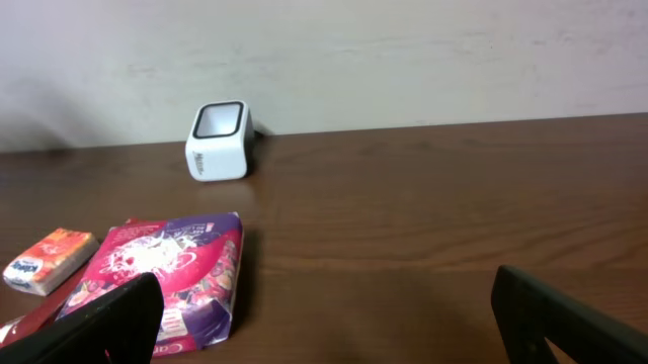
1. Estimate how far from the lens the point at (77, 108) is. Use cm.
62.5 centimeters.
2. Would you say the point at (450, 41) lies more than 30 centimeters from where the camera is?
Yep.
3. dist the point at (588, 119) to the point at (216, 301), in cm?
63.4 centimeters.
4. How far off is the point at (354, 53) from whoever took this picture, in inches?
20.9 inches.
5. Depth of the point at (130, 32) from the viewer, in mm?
543 millimeters.
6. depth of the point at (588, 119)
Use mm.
542 millimeters.
